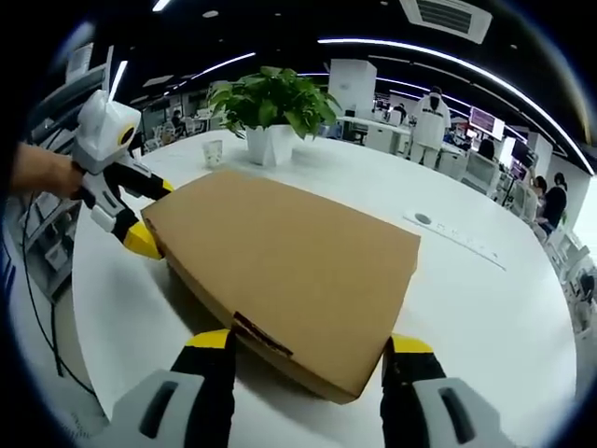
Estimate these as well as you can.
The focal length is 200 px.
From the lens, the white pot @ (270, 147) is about 52 centimetres away.
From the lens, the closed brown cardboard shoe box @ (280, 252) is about 14 centimetres away.
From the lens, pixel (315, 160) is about 62 centimetres away.
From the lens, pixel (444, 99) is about 365 centimetres away.
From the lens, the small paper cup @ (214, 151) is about 53 centimetres away.
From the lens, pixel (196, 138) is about 111 centimetres away.
